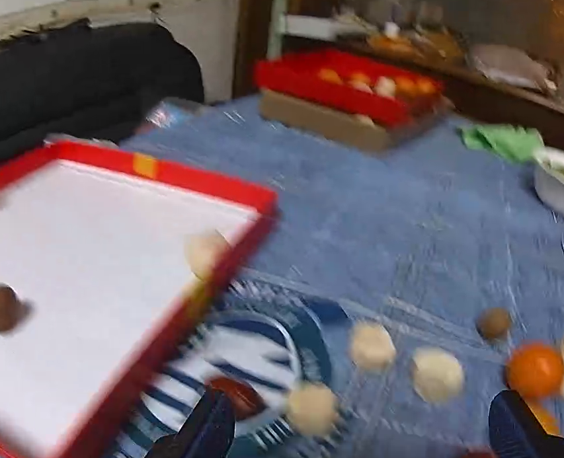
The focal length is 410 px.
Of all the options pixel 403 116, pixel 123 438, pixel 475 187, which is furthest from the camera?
pixel 403 116

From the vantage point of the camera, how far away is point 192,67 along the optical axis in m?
1.34

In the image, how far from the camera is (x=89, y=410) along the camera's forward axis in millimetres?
143

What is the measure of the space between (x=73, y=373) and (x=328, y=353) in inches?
5.57

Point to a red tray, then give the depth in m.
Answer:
[234,190], 0.338 m

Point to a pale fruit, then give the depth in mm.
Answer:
(205, 248), 259 mm

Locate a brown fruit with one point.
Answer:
(0, 307)

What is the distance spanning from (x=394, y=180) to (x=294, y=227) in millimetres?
155

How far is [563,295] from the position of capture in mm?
273

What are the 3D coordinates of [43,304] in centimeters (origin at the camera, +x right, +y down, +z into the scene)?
(-15.2, 4.0, 22.2)

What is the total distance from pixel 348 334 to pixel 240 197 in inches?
6.17

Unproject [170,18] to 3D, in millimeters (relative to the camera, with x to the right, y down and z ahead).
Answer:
(-458, -821, 1401)

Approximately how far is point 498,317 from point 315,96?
0.41m

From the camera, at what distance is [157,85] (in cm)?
124.9

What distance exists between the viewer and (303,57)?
673 mm

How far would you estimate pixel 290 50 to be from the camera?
1.25 metres

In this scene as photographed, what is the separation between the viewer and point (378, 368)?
0.21 meters

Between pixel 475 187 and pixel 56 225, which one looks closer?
pixel 56 225

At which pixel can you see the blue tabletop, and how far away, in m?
(419, 230), 0.344 m

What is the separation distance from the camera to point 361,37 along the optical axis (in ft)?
3.52

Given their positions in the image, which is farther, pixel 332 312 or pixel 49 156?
pixel 49 156
